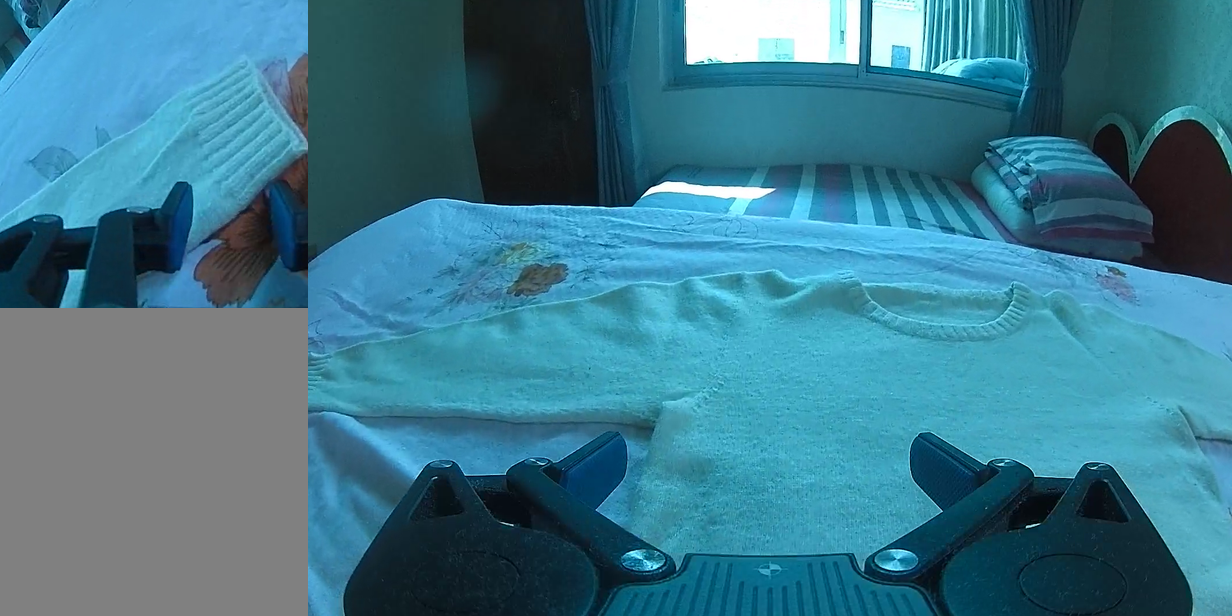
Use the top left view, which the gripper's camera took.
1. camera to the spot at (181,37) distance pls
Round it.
Looks like 24 centimeters.
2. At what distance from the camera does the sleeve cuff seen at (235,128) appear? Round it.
14 centimeters from the camera.
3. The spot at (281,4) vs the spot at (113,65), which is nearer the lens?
It's the spot at (281,4).
